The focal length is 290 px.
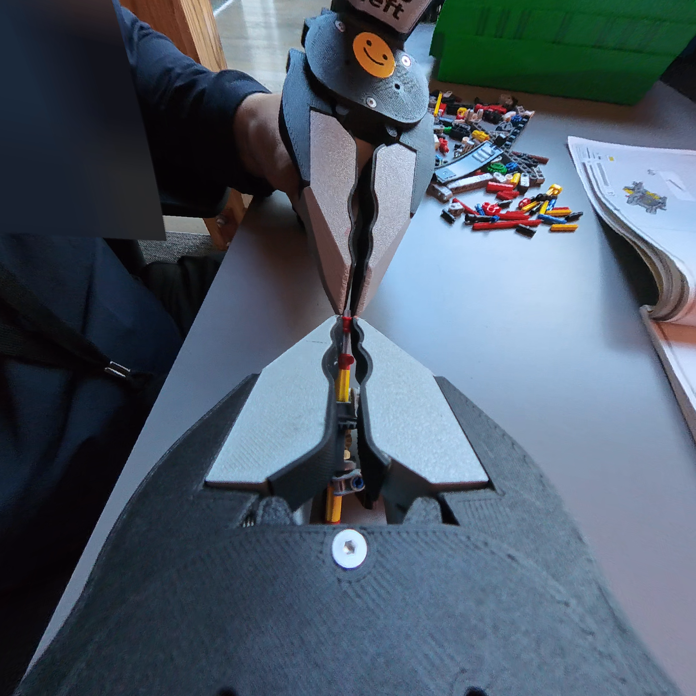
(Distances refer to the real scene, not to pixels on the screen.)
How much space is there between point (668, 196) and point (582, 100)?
21.5 cm

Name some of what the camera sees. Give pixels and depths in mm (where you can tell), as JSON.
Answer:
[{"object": "booklet", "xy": [640, 211], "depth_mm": 269}, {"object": "green bin", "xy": [564, 49], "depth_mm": 360}, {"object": "thin grey axle", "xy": [346, 340]}]

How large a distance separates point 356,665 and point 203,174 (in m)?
0.353

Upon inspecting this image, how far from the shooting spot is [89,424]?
0.192 meters

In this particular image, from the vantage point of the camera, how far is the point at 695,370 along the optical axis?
0.192 metres

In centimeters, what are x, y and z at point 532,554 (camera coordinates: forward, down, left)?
(5.3, 3.7, -3.3)

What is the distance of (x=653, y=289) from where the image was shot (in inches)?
9.17

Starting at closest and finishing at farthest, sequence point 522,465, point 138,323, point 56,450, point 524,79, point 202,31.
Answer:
1. point 522,465
2. point 56,450
3. point 138,323
4. point 524,79
5. point 202,31

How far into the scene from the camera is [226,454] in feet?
0.229

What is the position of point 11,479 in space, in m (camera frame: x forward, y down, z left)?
(0.159, 0.072, 0.183)

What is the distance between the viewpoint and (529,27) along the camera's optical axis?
35.1 centimetres

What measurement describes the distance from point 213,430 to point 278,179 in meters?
0.204

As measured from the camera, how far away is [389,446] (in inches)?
2.84

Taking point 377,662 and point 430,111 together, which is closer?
point 377,662

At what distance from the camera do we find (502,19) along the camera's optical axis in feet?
1.153

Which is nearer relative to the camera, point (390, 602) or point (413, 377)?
point (390, 602)

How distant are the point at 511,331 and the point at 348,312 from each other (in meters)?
0.134

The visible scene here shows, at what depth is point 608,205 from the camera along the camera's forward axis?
0.271m
